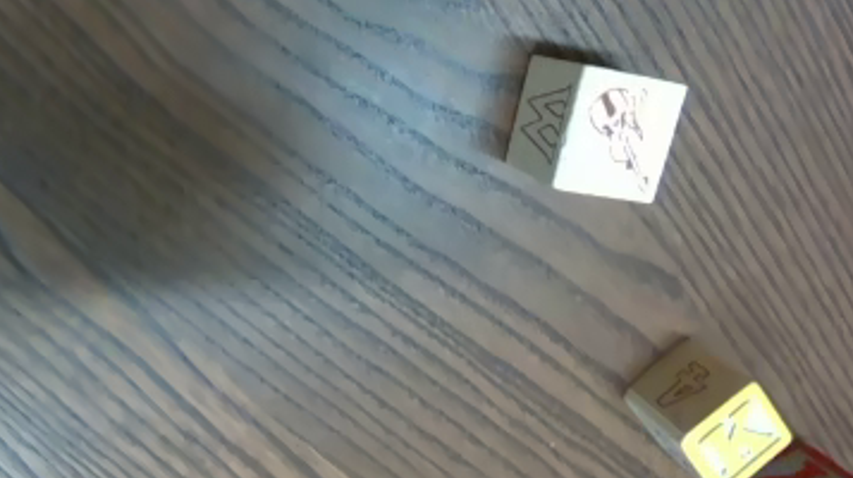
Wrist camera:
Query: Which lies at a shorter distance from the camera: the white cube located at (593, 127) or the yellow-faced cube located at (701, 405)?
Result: the white cube
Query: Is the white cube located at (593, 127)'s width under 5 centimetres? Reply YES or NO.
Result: YES
